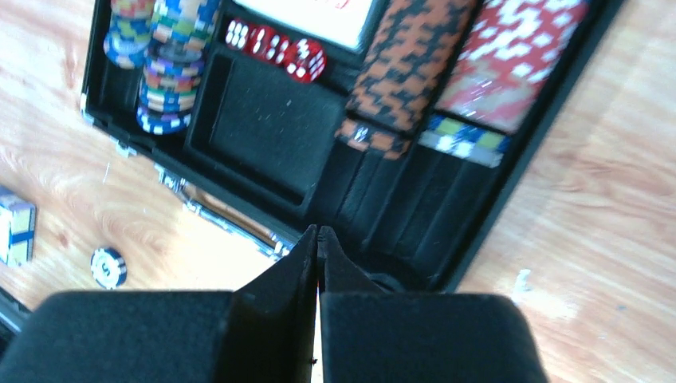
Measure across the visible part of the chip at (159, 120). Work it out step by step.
True span ≈ 3.4 cm
Opposite edges: (137, 117), (188, 125)
Span in the image = √((188 − 137)² + (125 − 117)²) = 52 px
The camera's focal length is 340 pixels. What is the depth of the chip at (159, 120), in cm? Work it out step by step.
Distance from the camera = focal length × true span ÷ span in the image = 340 × 3.4 ÷ 52 = 22.2 cm
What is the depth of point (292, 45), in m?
0.202
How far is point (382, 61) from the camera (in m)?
0.167
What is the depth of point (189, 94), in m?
0.229
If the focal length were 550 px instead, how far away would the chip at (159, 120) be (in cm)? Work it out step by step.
Distance from the camera = focal length × true span ÷ span in the image = 550 × 3.4 ÷ 52 = 36.0 cm
